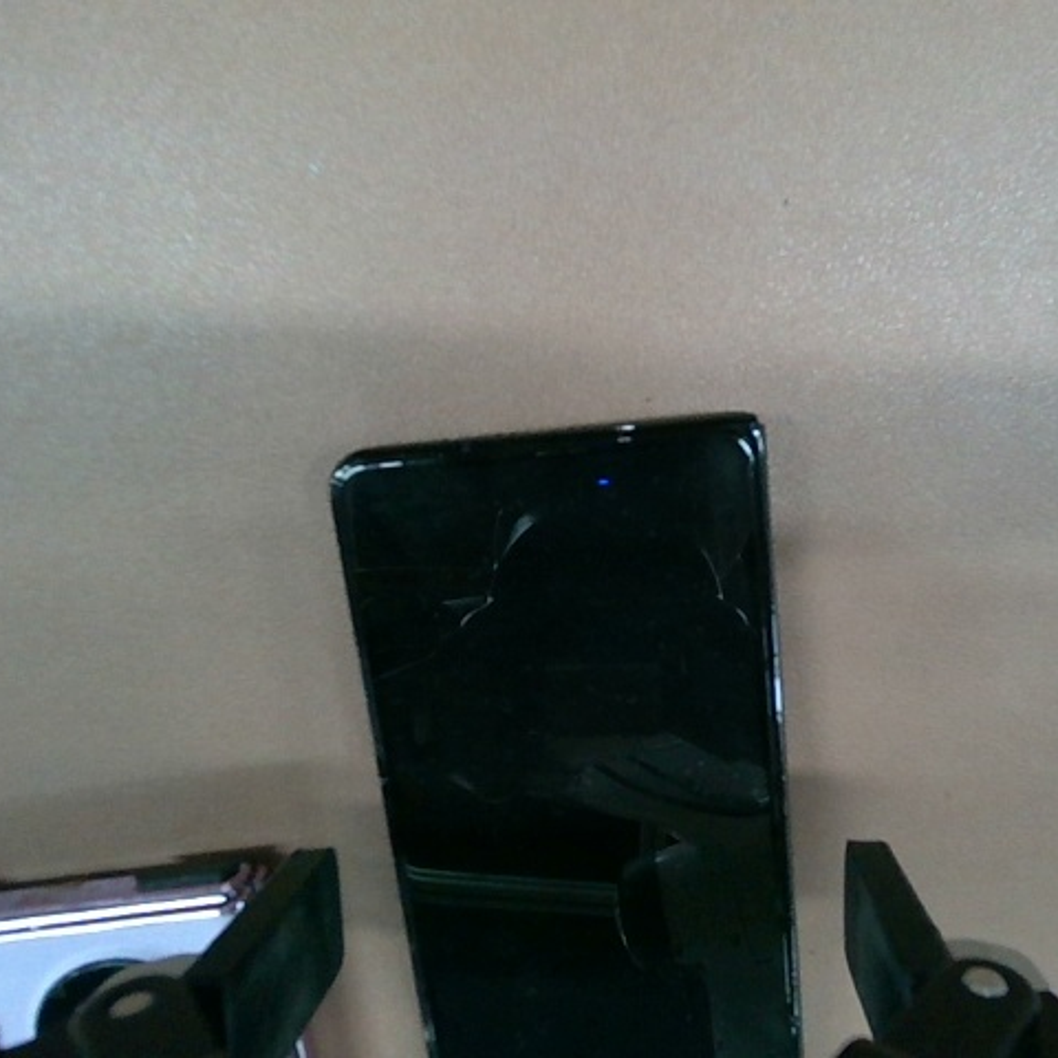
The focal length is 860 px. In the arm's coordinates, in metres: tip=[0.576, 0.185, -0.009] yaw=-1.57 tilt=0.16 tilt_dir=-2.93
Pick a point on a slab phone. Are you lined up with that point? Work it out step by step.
Slab phone: at (585, 959)
Going straight down, the gripper lands at: (596, 861)
Error right in the picture ≈ -0.003 m
Error up in the picture ≈ -0.015 m
Picture right, in the arm's axes = (cos(yaw), sin(yaw)) = (cos(-1.57), sin(-1.57)) = (0.001, -1.000)
Picture up, in the arm's axes = (-sin(yaw), cos(yaw)) = (1.000, 0.001)
Move = error right × picture right + error up × picture up = -0.003 × (0.001, -1.000) + (-0.015) × (1.000, 0.001) = (-0.015, 0.003) m
New position = tip + move = (0.576, 0.185) + (-0.015, 0.003) = (0.561, 0.188) m
Distance to move = √((-0.015)² + 0.003²) = 0.015 m
Lined up (within 0.02 m)? 0.015 < 0.02, so yes
